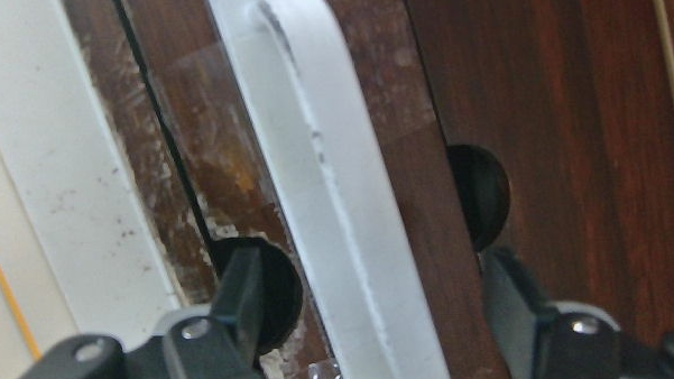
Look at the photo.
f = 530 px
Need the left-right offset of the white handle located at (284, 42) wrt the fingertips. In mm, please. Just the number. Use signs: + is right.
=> -22
